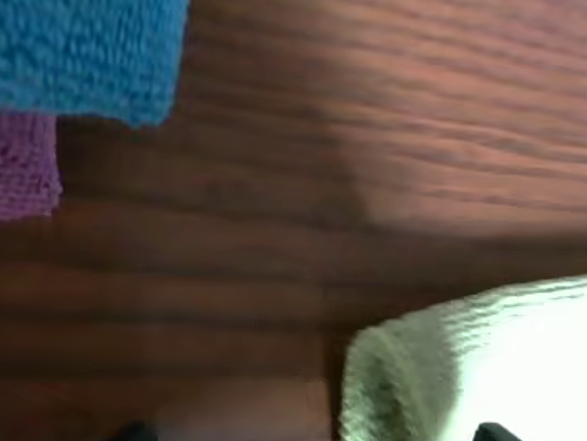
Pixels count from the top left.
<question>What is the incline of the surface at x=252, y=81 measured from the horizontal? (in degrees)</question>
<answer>Around 0 deg</answer>
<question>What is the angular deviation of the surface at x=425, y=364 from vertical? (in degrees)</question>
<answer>Around 63 deg</answer>
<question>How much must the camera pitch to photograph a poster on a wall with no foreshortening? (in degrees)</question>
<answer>Around 64 deg</answer>
